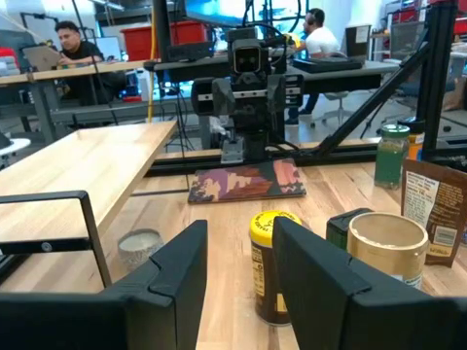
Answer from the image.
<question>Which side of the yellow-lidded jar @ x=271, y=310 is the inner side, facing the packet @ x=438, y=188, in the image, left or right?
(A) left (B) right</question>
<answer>B</answer>
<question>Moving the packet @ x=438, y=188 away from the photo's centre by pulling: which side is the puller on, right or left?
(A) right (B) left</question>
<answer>A</answer>
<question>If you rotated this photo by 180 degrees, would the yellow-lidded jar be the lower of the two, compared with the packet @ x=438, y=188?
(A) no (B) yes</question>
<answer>A</answer>
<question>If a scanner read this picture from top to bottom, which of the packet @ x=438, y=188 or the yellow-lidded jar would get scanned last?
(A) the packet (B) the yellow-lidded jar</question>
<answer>B</answer>
